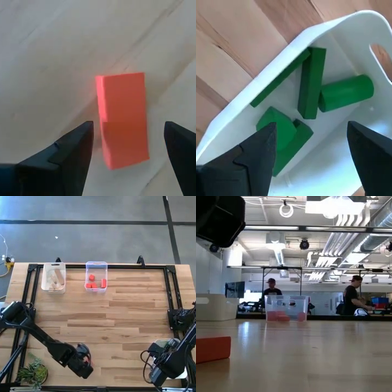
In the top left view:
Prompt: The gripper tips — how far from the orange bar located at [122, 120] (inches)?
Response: 0.4

